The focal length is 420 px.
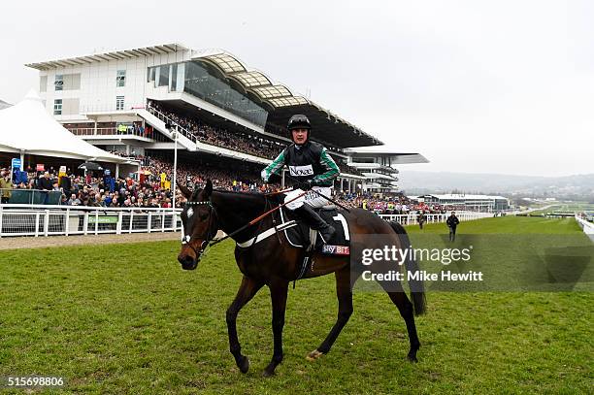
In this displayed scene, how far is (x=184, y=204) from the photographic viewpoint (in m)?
4.15

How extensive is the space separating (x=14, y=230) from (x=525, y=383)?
13193 mm

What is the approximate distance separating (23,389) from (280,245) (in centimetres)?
255

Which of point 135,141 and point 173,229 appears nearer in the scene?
point 173,229

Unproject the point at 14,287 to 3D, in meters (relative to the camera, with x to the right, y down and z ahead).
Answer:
(-4.49, 1.43, 6.64)

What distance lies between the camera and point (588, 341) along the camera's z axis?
17.7 feet

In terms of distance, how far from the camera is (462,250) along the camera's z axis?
9.81 m

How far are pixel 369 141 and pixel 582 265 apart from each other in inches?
2183

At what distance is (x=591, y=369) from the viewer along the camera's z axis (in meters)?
4.41

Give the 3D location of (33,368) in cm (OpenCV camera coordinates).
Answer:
(-244, 158, 387)

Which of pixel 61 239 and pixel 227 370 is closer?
pixel 227 370

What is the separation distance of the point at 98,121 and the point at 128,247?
30000 millimetres

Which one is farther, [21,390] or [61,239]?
[61,239]

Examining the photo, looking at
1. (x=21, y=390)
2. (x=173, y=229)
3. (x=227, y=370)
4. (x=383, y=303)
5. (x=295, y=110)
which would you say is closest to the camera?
(x=21, y=390)

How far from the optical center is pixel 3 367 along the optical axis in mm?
3852

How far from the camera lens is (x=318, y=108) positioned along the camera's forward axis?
45.5 meters

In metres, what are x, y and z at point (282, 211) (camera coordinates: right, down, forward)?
(-0.15, 0.15, 4.60)

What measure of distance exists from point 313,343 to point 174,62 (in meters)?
35.2

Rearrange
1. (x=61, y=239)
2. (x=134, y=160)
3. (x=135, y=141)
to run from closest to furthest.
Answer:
(x=61, y=239) → (x=134, y=160) → (x=135, y=141)

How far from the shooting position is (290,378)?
157 inches

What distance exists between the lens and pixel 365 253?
17.0 ft

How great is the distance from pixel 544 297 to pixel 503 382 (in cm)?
481

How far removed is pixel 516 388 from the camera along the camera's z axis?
3943mm
